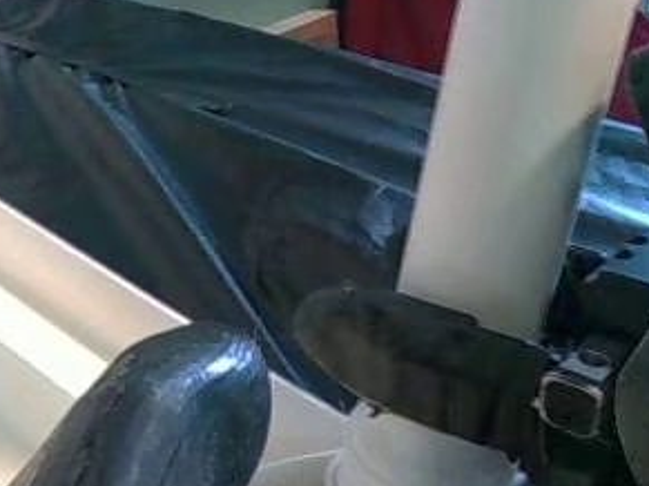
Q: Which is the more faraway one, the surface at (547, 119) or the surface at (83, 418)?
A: The farther one is the surface at (547, 119).
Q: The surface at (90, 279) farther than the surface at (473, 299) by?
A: Depth difference is 125 mm.
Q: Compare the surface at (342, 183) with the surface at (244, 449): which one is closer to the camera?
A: The surface at (244, 449) is closer.
